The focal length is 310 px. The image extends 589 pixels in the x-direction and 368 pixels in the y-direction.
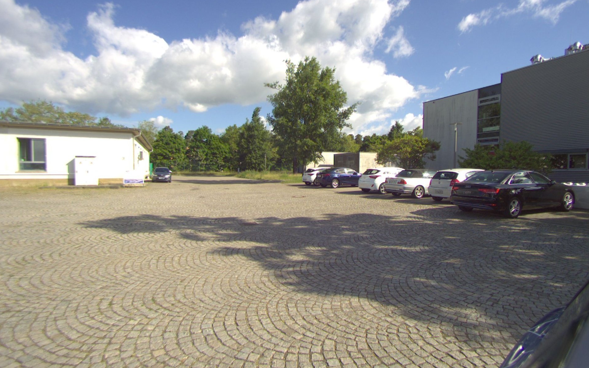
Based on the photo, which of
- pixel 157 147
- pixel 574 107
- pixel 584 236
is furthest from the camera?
pixel 157 147

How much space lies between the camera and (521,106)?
23.2m

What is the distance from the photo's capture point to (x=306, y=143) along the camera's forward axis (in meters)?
27.1

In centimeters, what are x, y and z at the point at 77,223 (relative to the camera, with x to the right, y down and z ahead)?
(-615, 106, 862)

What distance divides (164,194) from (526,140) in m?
22.1

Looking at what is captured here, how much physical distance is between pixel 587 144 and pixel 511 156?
4.84 meters

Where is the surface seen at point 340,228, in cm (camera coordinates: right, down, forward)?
(127, 117, 848)

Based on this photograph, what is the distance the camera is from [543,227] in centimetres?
793

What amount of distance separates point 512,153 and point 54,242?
22.4m

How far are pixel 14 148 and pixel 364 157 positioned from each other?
4366 cm

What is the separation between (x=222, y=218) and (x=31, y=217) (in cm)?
570

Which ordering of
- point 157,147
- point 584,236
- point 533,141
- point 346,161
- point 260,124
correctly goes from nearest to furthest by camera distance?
point 584,236
point 533,141
point 346,161
point 260,124
point 157,147

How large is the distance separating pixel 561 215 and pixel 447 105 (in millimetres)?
22273

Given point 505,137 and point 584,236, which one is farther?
point 505,137

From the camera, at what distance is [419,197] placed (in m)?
14.8

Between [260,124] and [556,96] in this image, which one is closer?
[556,96]

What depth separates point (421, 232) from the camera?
24.8 ft

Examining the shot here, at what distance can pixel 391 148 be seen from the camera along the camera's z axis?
27732mm

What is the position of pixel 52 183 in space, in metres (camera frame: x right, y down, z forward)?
(-16.95, -0.03, 21.35)

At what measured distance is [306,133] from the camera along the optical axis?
2752 centimetres

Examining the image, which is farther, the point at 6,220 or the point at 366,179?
the point at 366,179

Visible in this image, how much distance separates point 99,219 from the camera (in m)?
9.33

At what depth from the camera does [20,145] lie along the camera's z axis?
21.4m
